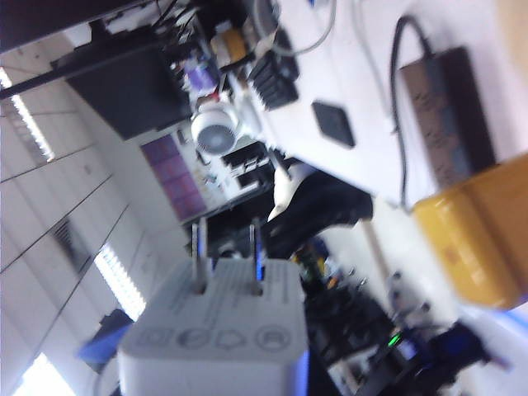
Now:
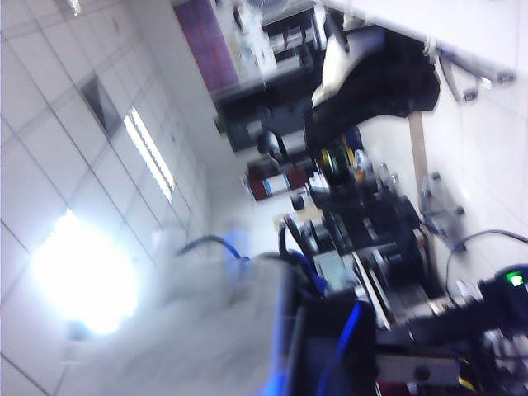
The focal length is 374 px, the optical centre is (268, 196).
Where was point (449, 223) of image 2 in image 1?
[421, 319]
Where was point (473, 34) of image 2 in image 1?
[351, 172]
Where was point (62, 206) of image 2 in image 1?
[29, 357]
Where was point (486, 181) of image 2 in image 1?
[438, 273]
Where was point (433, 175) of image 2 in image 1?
[395, 275]
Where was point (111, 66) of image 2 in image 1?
[83, 208]
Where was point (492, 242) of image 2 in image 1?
hidden
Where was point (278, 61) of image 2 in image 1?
[241, 186]
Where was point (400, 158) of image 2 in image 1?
[364, 261]
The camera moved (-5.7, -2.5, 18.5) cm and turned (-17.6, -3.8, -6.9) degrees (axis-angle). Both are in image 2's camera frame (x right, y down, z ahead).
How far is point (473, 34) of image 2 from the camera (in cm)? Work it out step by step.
Match in image 1: (351, 172)
Lens distortion: small
Corrected for the turn = (351, 172) rotated by (17.6, 3.8, 6.9) degrees = (394, 62)
Disparity in x = 394 − 473 = -79 px
Pixels from centre = 394 − 268 = 126 px
Depth = (focal length × move right − pixels from centre × move ahead) ÷ disparity = (374 × (-5.7) − 126 × 18.5) ÷ (-79) = (-2131.8 − 2331) ÷ (-79) = -4462.8 ÷ (-79) = 56.5 cm
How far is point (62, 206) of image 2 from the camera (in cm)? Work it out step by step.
Match in image 1: (29, 357)
Lens distortion: small
Corrected for the turn = (29, 357) rotated by (17.6, 3.8, 6.9) degrees = (68, 205)
Disparity in x = 68 − 62 = 6 px, too small to triangulate
Estimated depth ≈ 301.5 cm
